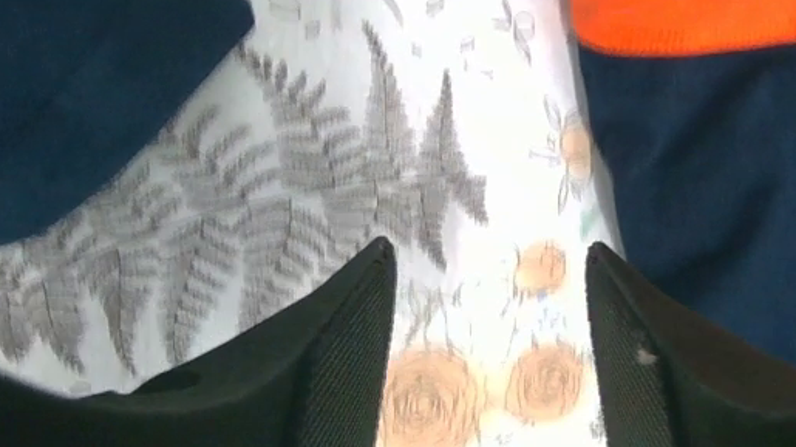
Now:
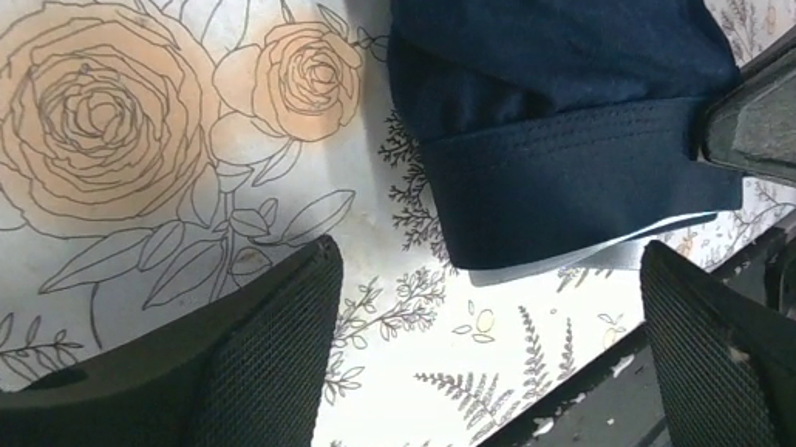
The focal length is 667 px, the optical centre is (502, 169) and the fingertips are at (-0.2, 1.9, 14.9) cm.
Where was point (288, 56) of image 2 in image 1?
[532, 367]
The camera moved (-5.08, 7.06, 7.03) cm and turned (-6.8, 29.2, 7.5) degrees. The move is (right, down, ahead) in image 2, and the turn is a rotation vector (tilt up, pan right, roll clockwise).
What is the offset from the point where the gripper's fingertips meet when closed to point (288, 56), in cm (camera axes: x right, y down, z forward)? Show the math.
In image 1: (532, 367)
Lens distortion: small
Without the rotation = (532, 367) rotated by (6.8, -29.2, -7.5) degrees = (197, 316)
Parallax in y = 316 - 56 = 260 px
Pixels from centre = 316 - 169 = 147 px
Depth = (focal length * move down - pixels from centre * move ahead) / parallax = (667 * 7.06 - 147 * 7.03) / 260 = (4709.02 - 1033.41) / 260 = 3675.61 / 260 = 14.1 cm
Right of the camera = (x - centre x) * depth / focal length = (288 - 502) * 14.1 / 667 = -4.5 cm
Down from the camera = (y - centre y) * depth / focal length = (56 - 169) * 14.1 / 667 = -2.4 cm
From the fingertips = (right, down, depth) - fingertips = (-4.5, -2.4, 14.1) - (-0.2, 1.9, 14.9) = (-4.3, -4.3, -0.8) cm
Between the fingers? no
